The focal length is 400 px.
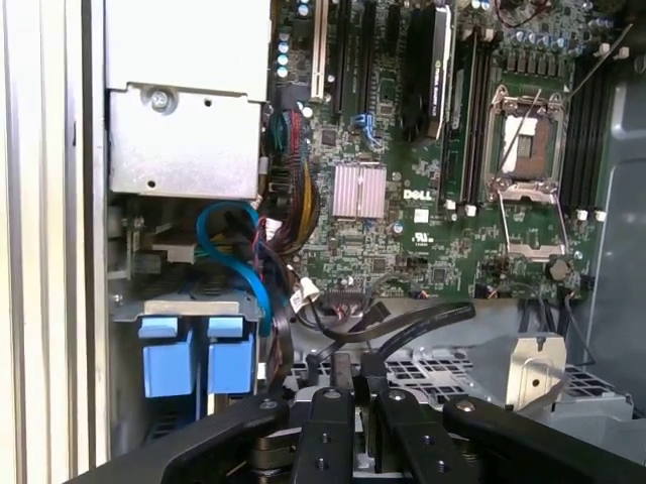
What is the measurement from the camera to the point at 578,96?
0.36 m

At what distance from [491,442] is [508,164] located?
30.8 cm

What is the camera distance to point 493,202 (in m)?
0.36

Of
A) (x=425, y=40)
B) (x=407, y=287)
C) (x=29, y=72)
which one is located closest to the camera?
(x=29, y=72)

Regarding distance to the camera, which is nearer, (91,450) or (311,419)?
(311,419)

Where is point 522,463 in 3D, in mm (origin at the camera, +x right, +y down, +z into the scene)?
(49, 54, 98)

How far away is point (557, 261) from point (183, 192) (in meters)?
0.35

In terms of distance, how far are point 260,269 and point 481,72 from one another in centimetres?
25.2

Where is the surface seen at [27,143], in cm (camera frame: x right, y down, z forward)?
(-12.0, -4.2, 16.1)

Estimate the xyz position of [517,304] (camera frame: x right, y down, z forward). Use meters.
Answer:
(0.194, 0.058, 0.398)

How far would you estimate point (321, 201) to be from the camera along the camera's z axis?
332 mm

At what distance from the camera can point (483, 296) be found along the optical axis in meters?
0.37

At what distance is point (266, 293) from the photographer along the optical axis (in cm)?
24.6

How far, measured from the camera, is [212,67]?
0.556ft

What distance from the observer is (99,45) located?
158 millimetres

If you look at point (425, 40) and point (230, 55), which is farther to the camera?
point (425, 40)

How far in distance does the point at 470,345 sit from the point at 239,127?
322mm

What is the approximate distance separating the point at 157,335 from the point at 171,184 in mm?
71

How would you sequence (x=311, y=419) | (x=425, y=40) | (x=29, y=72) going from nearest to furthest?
(x=311, y=419), (x=29, y=72), (x=425, y=40)

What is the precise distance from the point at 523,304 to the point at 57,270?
39.4 centimetres

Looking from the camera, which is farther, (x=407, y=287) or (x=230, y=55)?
(x=407, y=287)

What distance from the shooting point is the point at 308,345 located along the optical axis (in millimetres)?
355

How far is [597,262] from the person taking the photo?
392 millimetres
